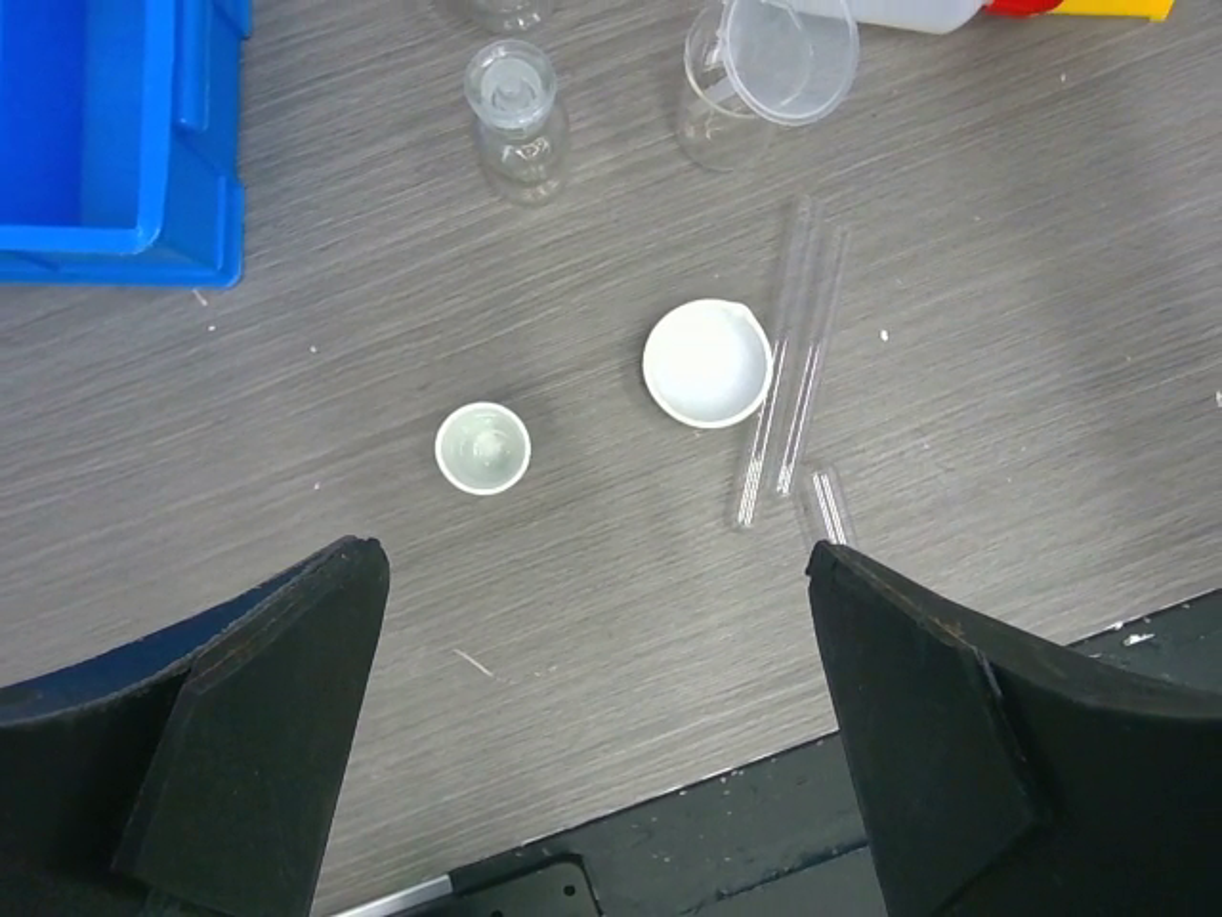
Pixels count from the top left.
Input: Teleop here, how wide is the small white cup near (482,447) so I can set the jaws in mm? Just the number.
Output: 45
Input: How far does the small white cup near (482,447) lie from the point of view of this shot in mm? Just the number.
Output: 382
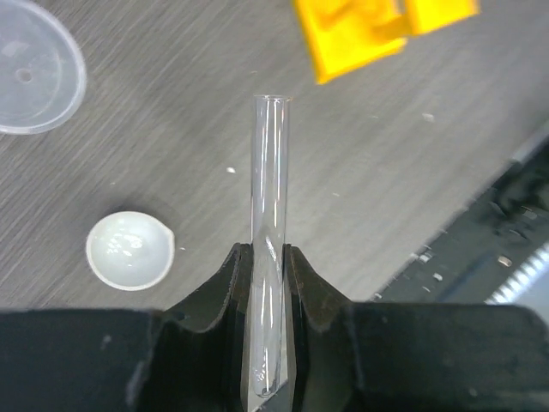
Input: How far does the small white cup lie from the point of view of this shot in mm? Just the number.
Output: 275
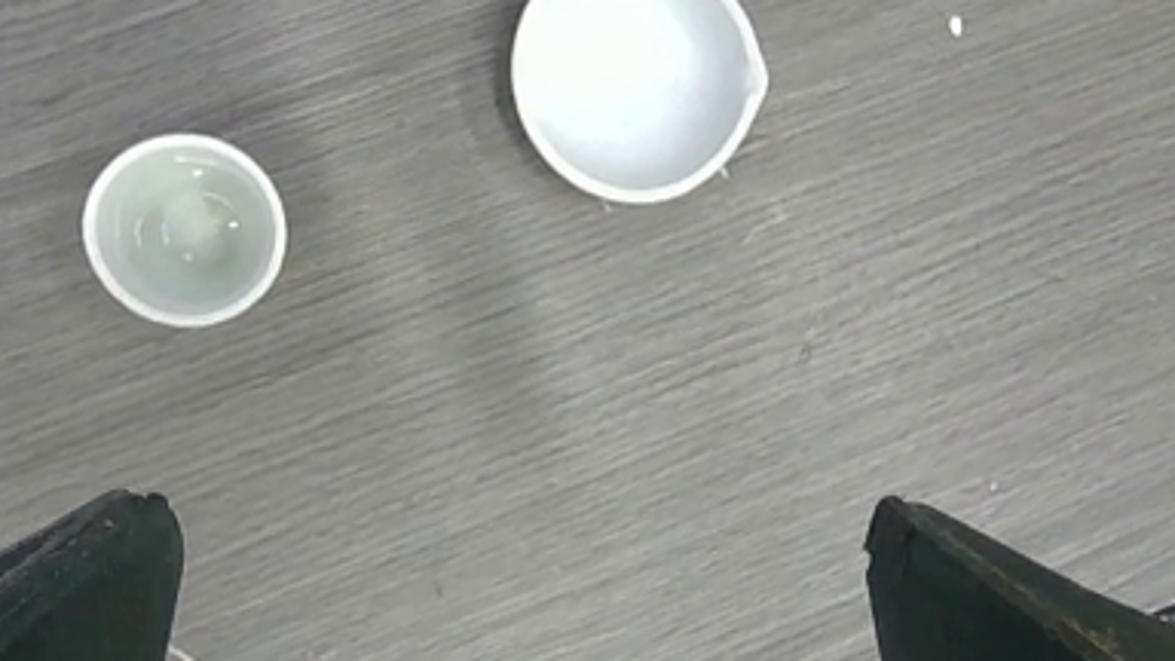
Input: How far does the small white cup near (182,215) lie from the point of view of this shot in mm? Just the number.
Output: 294
